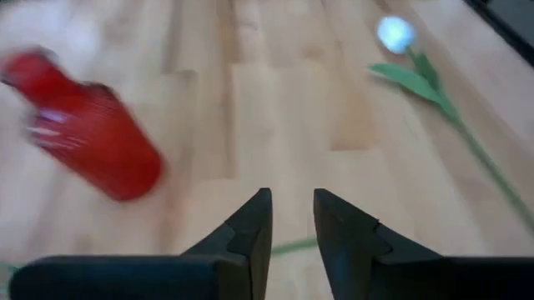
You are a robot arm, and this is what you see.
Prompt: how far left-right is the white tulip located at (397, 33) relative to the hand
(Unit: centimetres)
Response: 13.2 centimetres to the right

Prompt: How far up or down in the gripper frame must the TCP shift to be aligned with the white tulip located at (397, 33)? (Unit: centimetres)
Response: 7.8 centimetres up

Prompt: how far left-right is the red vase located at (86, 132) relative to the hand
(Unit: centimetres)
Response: 12.8 centimetres to the left

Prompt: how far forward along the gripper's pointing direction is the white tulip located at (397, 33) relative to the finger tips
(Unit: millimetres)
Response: roughly 229 millimetres

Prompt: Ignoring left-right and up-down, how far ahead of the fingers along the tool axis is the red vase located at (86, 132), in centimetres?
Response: roughly 6.8 centimetres

